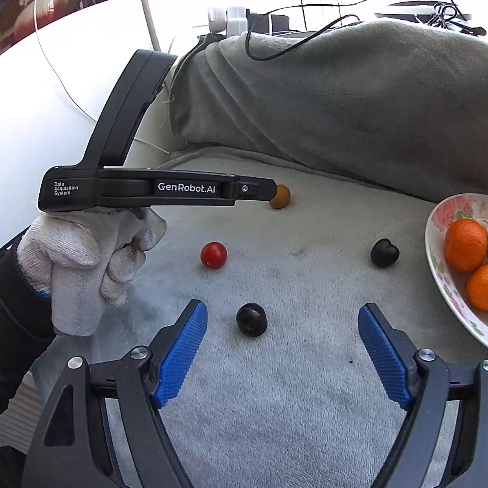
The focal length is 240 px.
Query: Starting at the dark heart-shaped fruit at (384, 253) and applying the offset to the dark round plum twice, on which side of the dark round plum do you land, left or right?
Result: Left
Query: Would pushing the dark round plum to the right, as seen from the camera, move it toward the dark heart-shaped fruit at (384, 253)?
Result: Yes
